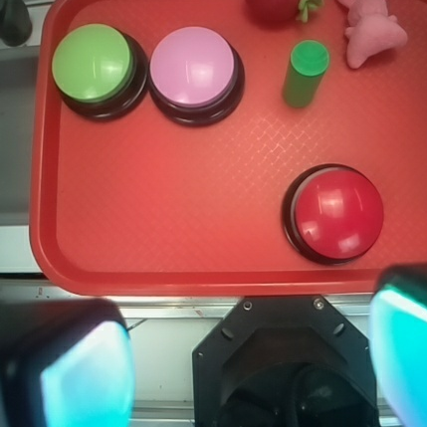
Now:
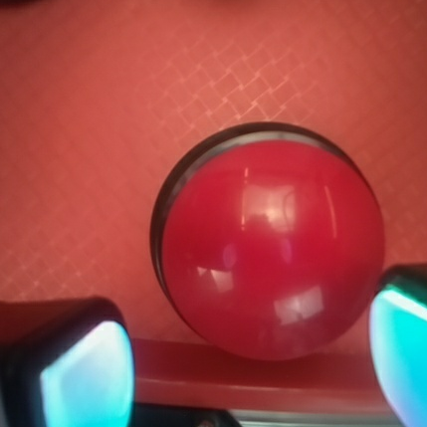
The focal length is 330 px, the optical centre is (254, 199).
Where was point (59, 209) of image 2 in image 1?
[236, 214]
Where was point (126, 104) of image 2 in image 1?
[261, 164]
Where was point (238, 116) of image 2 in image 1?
[310, 163]
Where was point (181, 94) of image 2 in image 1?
[284, 157]
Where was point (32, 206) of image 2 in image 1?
[224, 214]
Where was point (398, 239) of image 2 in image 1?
[391, 209]
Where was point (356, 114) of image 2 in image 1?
[362, 155]
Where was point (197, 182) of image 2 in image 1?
[305, 191]
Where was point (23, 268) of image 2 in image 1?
[222, 242]
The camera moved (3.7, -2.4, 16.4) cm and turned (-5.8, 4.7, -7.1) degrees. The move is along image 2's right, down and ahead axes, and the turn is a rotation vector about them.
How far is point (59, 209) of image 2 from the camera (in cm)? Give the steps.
Same point in image 1: (236, 214)
Lens distortion: too large to triangulate
Depth ~ 12.6 cm
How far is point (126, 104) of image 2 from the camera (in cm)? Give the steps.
Same point in image 1: (261, 164)
Lens distortion: small
Corrected for the turn = (261, 164) rotated by (5.8, -4.7, 7.1) degrees = (240, 129)
Parallax in x = 240 - 126 = 114 px
Pixels from centre = 240 - 254 = -14 px
Depth = (focal length * move right - pixels from centre * move ahead) / parallax = (330 * 3.7 - (-14) * 16.4) / 114 = (1221 - (-229.6)) / 114 = 1450.6 / 114 = 12.7 cm
